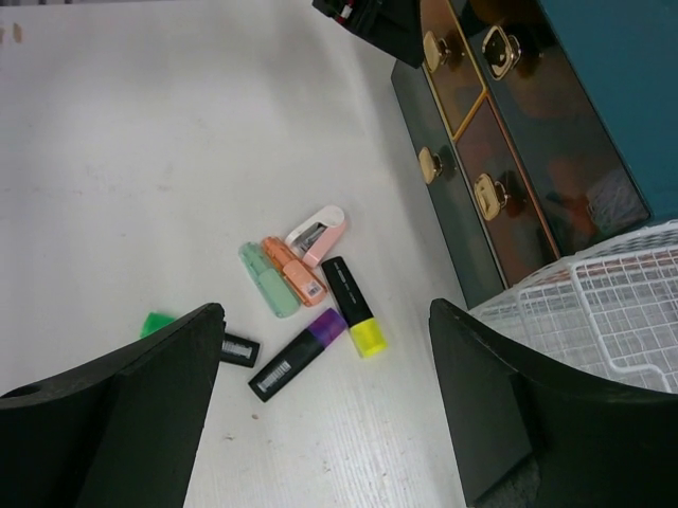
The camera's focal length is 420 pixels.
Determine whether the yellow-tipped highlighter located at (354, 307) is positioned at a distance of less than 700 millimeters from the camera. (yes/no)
yes
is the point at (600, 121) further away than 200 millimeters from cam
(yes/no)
yes
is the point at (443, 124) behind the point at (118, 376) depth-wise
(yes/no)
yes
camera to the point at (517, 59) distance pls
303 millimeters
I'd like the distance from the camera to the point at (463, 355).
109 millimeters
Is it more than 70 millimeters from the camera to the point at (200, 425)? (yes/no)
yes
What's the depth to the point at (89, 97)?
467 millimeters
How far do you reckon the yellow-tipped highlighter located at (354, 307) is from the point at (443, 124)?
207 millimeters
